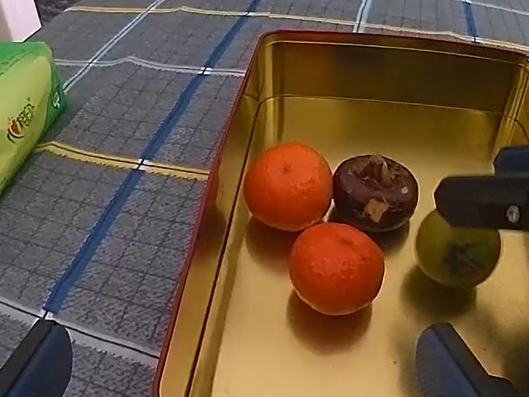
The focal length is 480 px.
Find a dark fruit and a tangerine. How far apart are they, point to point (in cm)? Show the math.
Dark fruit: at (372, 187), depth: about 21.3 cm
Tangerine: at (333, 262), depth: about 17.4 cm
Gap in the image plane: about 3.8 cm
Depth gap = 21.3 - 17.4 = 3.9 cm
Distance = sqrt(gap in the image plane^2 + depth gap^2) = sqrt(3.8^2 + 3.9^2) = 5.4 cm
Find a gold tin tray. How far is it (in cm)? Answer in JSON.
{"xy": [255, 364], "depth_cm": 17.9}
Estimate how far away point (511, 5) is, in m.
0.43
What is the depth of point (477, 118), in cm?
28.4
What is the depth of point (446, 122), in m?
0.28
